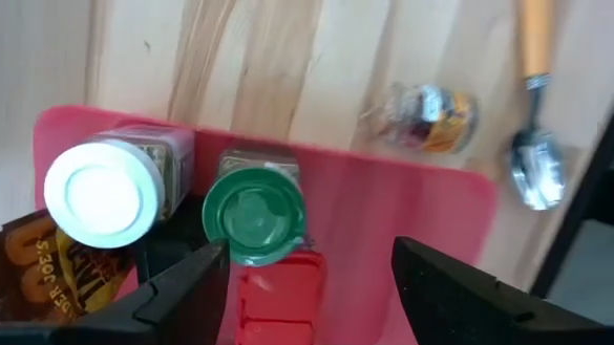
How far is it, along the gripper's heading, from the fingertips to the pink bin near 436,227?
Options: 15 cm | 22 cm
15 cm

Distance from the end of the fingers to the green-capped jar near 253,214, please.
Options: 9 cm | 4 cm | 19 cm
4 cm

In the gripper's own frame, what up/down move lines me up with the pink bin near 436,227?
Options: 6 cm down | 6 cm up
6 cm down

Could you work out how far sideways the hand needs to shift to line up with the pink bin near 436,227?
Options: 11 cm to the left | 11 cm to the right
11 cm to the right

